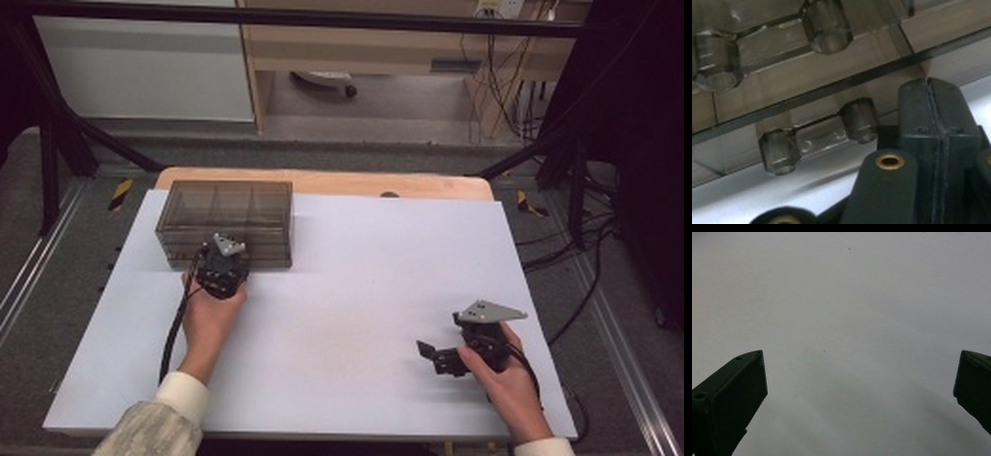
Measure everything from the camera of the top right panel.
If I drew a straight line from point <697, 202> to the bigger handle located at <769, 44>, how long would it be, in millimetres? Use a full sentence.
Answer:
Point <697, 202> and the bigger handle located at <769, 44> are 70 millimetres apart.
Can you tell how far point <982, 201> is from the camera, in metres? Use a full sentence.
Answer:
Relative to the camera, point <982, 201> sits at a depth of 0.065 metres.
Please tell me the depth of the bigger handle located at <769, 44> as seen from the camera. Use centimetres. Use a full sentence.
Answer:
The bigger handle located at <769, 44> sits 7.8 centimetres from the camera.
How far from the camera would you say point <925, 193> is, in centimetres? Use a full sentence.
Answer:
In camera coordinates, point <925, 193> has a depth of 7.5 centimetres.
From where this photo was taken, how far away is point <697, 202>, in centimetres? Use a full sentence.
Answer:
Point <697, 202> sits 12.2 centimetres from the camera.
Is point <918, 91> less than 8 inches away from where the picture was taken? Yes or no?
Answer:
Yes.
